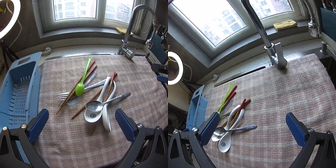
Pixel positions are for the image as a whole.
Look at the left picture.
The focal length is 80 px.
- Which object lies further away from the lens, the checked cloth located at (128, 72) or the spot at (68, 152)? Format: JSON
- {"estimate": "checked cloth located at (128, 72)"}
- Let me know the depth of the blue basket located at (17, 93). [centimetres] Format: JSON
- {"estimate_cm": 25.3}
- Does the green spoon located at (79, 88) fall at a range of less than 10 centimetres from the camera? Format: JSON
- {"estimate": false}
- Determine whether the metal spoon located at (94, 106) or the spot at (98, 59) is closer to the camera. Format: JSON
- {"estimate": "metal spoon located at (94, 106)"}
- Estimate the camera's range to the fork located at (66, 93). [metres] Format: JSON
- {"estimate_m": 0.228}
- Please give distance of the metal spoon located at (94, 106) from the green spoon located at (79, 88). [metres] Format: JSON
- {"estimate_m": 0.063}
